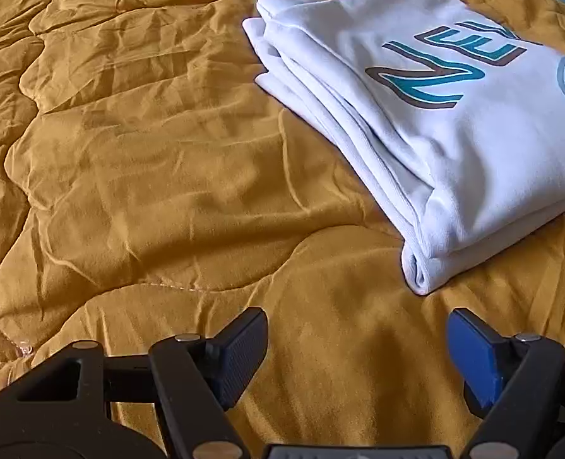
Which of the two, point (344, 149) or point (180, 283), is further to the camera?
point (344, 149)

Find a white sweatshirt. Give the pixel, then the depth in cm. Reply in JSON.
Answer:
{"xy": [456, 112], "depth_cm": 28.5}

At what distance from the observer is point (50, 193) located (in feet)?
0.835

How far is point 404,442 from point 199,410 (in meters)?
0.140

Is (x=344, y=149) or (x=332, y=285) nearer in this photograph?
(x=332, y=285)

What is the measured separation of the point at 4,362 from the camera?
17.6cm

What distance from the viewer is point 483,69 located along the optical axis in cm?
32.9

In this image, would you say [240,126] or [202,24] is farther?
[202,24]

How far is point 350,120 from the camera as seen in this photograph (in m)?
0.281

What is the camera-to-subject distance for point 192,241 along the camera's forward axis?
227mm

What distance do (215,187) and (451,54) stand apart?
0.745ft

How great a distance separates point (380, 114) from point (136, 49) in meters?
0.228

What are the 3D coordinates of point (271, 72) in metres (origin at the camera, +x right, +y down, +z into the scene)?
(-0.011, -0.124, 0.363)

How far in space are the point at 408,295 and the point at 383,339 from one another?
3.4cm

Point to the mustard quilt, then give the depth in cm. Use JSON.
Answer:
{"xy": [102, 112], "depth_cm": 30.7}

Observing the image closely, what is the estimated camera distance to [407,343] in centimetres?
20.0

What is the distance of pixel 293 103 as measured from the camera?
0.330 m

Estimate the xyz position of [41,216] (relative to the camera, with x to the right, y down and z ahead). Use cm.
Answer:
(-13.6, -0.5, 24.1)

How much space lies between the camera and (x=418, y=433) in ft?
0.617
